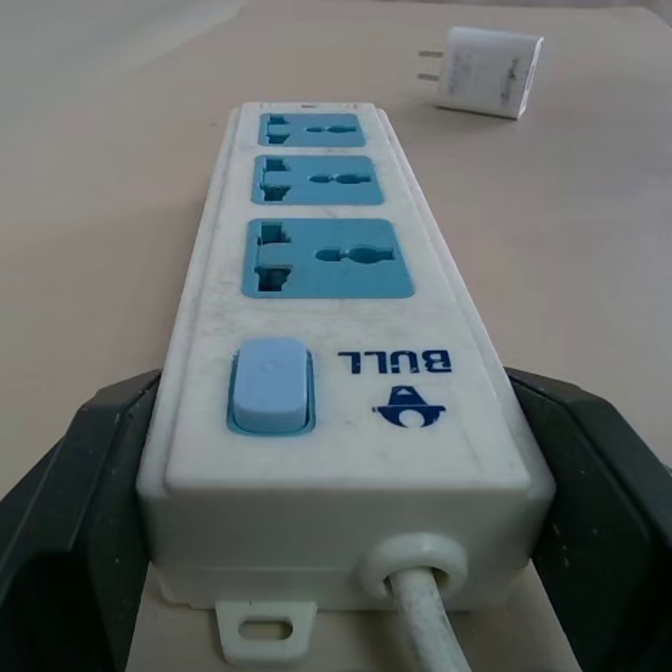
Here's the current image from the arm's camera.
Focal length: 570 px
Would placing the blue rocker switch require more free space than placing the small white plastic charger block at (488, 65)?
A: yes B: no
B

If the blue rocker switch tows the small white plastic charger block at (488, 65) behind it, which way is the pair heading in the image, left or right?
A: right B: left
B

Which side of the power strip, right or left as the camera sees it, would you poke so that it slides closer to the small white plastic charger block at (488, 65)?
A: left B: right
A

Suppose a radar at the camera lens pinged once. Would the echo off the blue rocker switch arrive after the echo off the small white plastic charger block at (488, 65)?
A: no B: yes
A

If the blue rocker switch were set centered on the power strip, would some of the power strip still show around it when seen from above?
A: yes B: no
A

